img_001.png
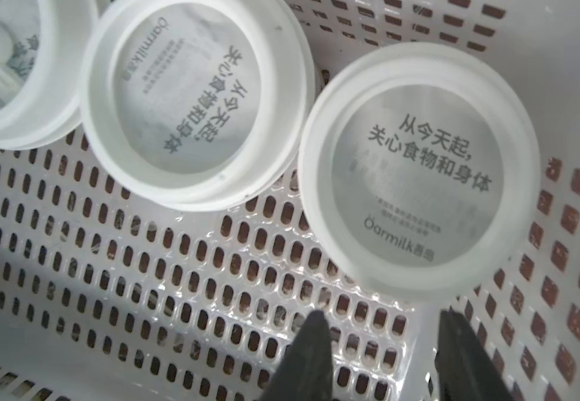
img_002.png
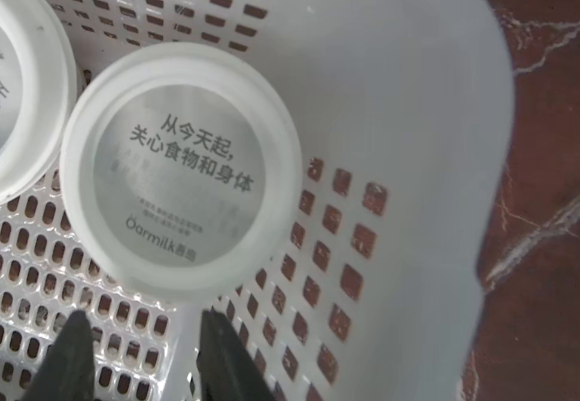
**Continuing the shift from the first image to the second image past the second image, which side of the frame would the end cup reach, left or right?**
left

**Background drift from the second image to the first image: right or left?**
right

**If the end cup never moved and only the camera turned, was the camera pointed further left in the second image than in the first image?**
no

